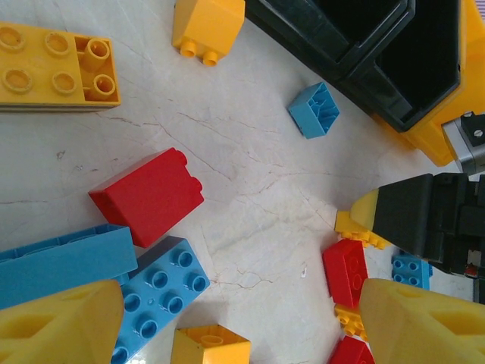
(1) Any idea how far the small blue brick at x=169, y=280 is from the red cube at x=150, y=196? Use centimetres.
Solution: about 4.5 cm
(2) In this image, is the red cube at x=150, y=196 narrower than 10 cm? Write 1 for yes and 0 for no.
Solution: 1
